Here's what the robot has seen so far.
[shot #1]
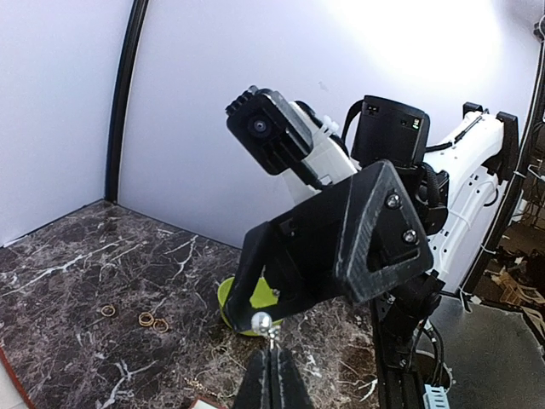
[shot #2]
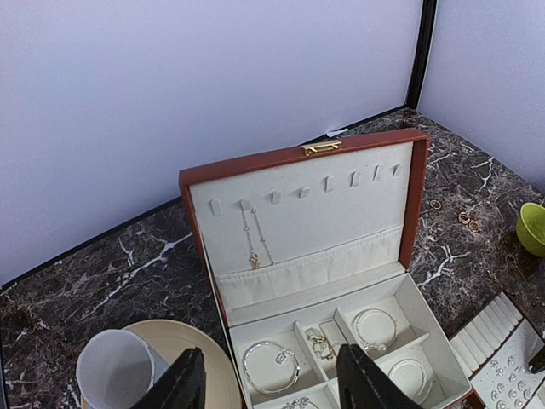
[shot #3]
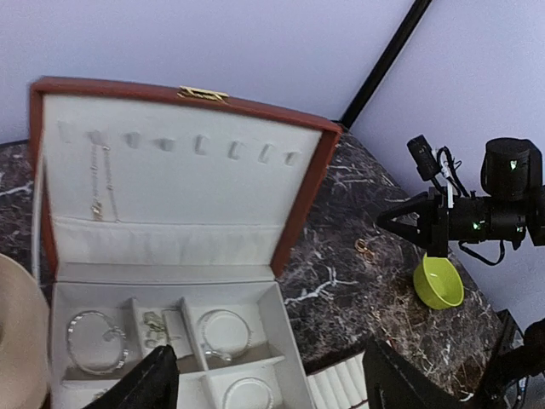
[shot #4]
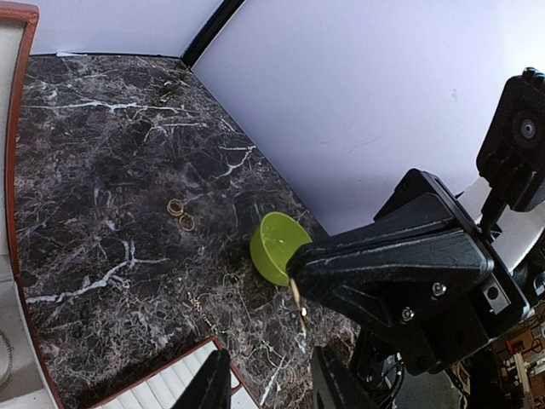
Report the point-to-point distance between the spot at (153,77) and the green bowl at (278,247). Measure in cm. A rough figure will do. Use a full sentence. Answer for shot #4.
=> The Euclidean distance from the spot at (153,77) to the green bowl at (278,247) measures 40 centimeters.
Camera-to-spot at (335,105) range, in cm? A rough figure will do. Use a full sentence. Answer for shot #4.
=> The distance between the lens and the spot at (335,105) is 59 centimeters.
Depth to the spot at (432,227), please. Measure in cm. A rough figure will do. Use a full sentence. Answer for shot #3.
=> The distance from the camera to the spot at (432,227) is 32 centimeters.
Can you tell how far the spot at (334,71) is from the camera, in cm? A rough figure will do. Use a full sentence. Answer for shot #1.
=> The spot at (334,71) lies at roughly 56 centimeters from the camera.
